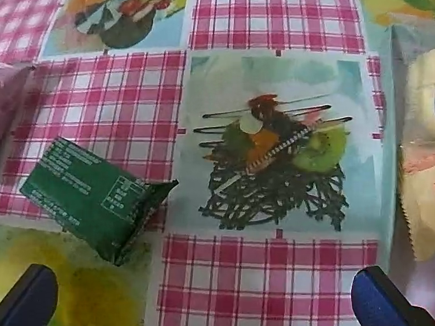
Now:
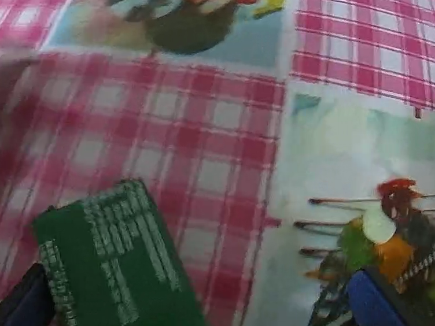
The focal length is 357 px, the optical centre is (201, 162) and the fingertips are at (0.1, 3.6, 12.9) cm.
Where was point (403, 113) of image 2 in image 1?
[267, 55]
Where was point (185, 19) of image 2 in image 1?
[123, 26]
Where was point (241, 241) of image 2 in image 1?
[163, 145]
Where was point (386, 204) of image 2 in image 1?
[254, 111]
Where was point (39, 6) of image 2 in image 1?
[30, 34]
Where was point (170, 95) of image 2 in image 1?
[118, 73]
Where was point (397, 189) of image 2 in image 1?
[262, 101]
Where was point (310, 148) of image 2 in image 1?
[203, 87]
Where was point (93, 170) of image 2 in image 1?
[77, 124]
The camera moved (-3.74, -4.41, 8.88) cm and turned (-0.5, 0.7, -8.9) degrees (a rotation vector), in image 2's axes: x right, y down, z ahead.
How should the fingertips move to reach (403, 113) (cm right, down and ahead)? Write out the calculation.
Same point in image 1: (267, 55)
Lens distortion: too large to triangulate
Depth by eye ≈ 13.8 cm
Right of the camera ≈ 8.9 cm
Down from the camera ≈ -2.2 cm
From the fingertips = (right, down, depth) − fingertips = (8.9, -2.2, 13.8) − (0.1, 3.6, 12.9) = (8.8, -5.8, 0.9) cm
Between the fingers? no
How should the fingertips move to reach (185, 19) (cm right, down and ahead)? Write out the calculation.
Same point in image 1: (123, 26)
Lens distortion: too large to triangulate
Depth by eye ≈ 16.3 cm
Right of the camera ≈ -0.8 cm
Down from the camera ≈ -6.9 cm
From the fingertips = (right, down, depth) − fingertips = (-0.8, -6.9, 16.3) − (0.1, 3.6, 12.9) = (-0.9, -10.5, 3.4) cm
Between the fingers? no
